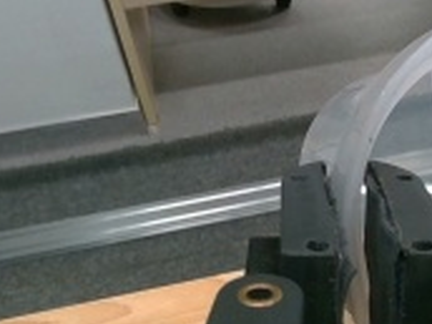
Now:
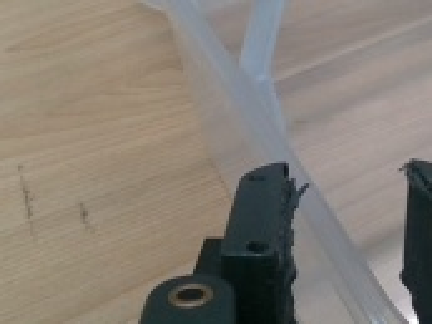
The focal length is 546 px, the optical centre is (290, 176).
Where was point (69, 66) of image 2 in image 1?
out of view
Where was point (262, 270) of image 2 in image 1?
on the gripper
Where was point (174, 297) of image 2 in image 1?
on the gripper
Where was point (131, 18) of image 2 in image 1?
out of view
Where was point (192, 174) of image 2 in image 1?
out of view
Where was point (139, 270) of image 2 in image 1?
out of view
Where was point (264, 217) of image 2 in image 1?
on the gripper
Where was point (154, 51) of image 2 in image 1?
out of view
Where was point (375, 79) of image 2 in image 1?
out of view
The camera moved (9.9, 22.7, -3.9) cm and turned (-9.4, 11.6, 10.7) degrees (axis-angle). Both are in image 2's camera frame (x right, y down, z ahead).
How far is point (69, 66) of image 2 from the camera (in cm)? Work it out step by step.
Match in image 1: out of view, so can't triangulate
Depth ~ 27.6 cm
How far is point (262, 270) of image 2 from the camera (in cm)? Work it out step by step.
Match in image 1: it moves with the camera, so can't triangulate
Depth ~ 7.6 cm
